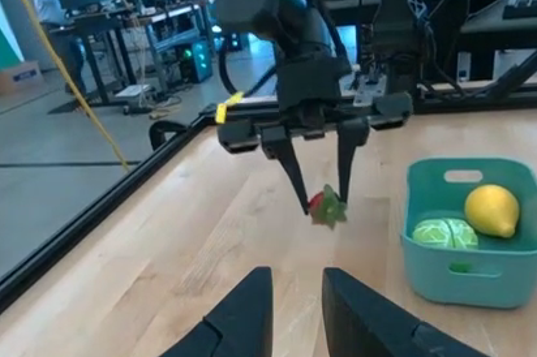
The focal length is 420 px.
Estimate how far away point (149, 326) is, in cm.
35.7
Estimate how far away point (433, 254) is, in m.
0.30
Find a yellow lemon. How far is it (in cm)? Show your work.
Pixel: (490, 207)
Endpoints: (488, 235), (496, 185)
Span in pixels = √((496 − 488)² + (235 − 185)²) = 51 px
True span ≈ 4.6 cm
Depth = focal length × true span / span in pixels = 420 × 4.6 / 51 = 37.9 cm
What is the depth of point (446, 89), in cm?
71.6
